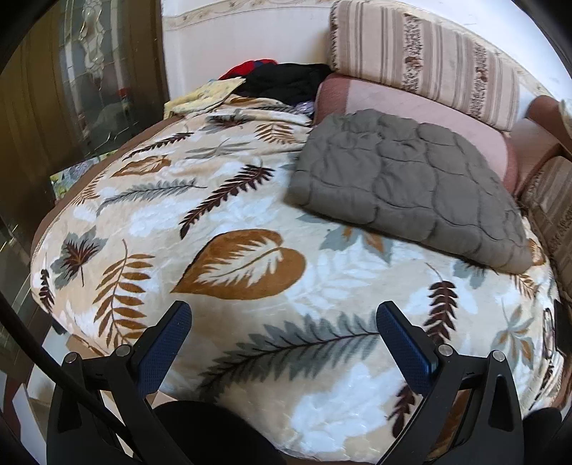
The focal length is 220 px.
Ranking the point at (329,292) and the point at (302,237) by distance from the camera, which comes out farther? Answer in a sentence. In this photo, of the point at (329,292) and the point at (302,237), the more distant one is the point at (302,237).
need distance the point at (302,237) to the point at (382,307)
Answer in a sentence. The segment joining the point at (302,237) and the point at (382,307) has a length of 21.8 cm.
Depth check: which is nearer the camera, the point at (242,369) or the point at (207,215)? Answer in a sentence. Out of the point at (242,369) and the point at (207,215), closest to the camera is the point at (242,369).
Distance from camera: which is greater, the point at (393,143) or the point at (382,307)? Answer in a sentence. Of the point at (393,143) and the point at (382,307), the more distant from the viewpoint is the point at (393,143).
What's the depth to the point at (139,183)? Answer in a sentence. The distance between the lens and the point at (139,183) is 39.0 cm.
